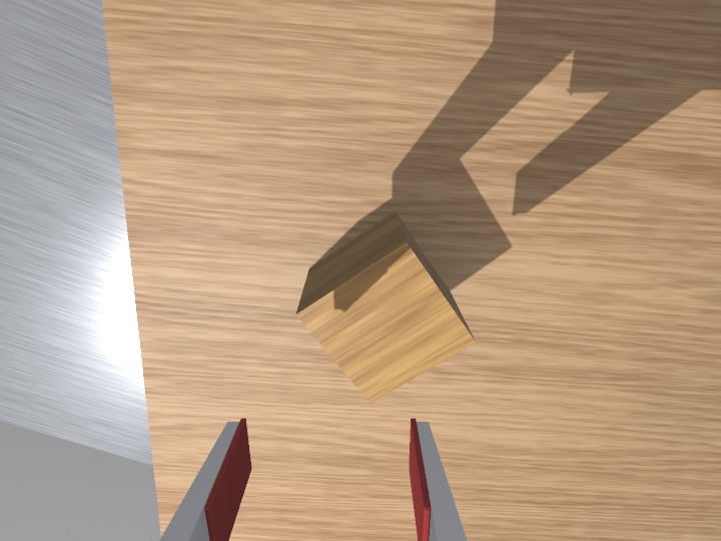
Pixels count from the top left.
Can you tell if the cube near column 382, row 310 is more than 7 cm away from the camera?
Yes

Need to know if point column 253, row 354 is further from the camera than point column 344, row 97.
Yes

How far back from the lens is point column 409, row 34? I need it in cm.
Depth: 16.9 cm.

is the camera less than 40 cm away from point column 345, row 137
Yes

Is point column 176, row 35 less than 41 cm from the camera?
Yes

Report the depth value at point column 138, row 77. I need it in cm.
About 17.4 cm.

